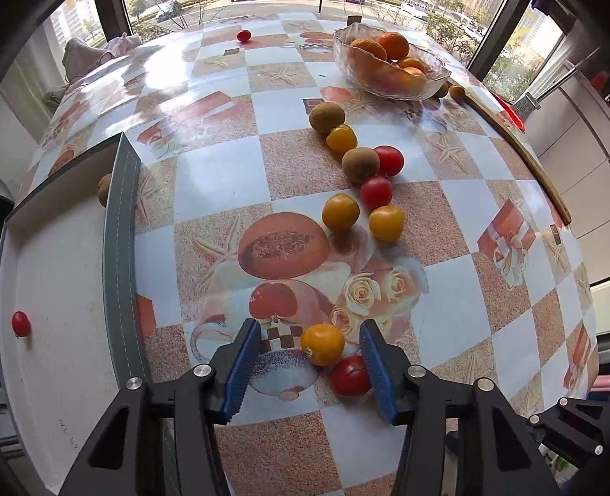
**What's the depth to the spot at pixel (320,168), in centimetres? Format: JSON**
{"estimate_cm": 16.3}

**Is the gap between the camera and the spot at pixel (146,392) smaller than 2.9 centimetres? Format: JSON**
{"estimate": false}

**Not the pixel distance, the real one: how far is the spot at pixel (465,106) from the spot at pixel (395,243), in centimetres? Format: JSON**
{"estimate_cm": 25.7}

